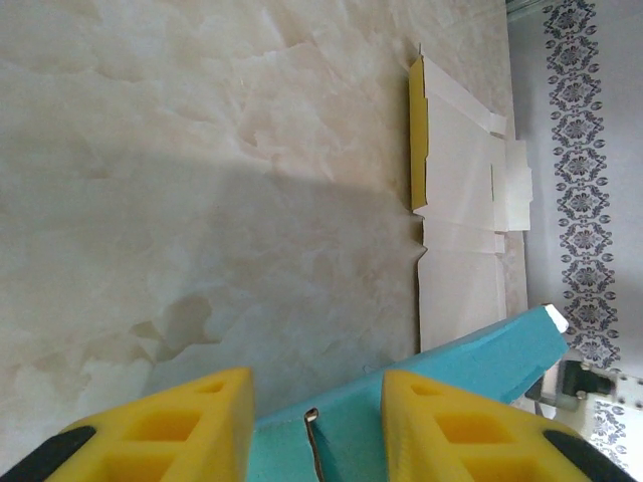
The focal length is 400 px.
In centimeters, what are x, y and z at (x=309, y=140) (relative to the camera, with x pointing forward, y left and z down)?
(26.1, 0.3, -6.9)

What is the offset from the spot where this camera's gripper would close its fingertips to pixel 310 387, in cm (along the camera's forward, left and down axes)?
(15.5, 0.3, 5.6)

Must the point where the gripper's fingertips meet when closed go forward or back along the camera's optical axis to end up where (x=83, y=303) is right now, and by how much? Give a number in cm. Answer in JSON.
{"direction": "forward", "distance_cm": 6.3}

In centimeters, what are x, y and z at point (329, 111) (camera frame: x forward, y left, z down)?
(27.8, -1.0, -9.3)

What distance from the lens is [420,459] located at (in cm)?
6.3

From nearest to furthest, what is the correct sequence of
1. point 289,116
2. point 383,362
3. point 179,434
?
point 179,434 → point 289,116 → point 383,362

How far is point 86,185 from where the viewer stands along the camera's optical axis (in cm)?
16.0

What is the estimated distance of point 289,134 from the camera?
0.248 m

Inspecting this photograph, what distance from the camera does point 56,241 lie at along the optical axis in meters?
0.151

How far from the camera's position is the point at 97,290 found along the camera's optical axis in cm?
16.1

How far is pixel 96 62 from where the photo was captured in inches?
6.49

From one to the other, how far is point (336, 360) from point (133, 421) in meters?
0.212

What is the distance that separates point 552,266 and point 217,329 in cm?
63.7

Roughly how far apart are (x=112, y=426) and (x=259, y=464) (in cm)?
3.7

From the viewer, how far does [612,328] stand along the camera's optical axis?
0.602 m

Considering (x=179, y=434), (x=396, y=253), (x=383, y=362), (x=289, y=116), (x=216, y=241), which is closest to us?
(x=179, y=434)

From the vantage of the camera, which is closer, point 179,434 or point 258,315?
point 179,434

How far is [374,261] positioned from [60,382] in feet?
0.718

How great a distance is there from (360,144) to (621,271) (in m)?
0.533

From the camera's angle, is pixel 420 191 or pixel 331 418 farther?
pixel 420 191

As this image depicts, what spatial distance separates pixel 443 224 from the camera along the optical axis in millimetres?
404

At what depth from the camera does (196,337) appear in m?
0.192

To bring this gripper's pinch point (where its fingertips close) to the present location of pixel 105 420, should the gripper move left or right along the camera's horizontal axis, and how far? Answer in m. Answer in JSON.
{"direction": "left", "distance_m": 0.036}

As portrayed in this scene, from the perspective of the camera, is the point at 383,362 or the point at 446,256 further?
the point at 446,256

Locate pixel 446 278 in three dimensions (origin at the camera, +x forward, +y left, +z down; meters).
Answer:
(0.402, -0.134, 0.035)

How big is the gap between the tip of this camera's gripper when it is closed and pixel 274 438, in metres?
0.015

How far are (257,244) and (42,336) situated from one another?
0.361ft
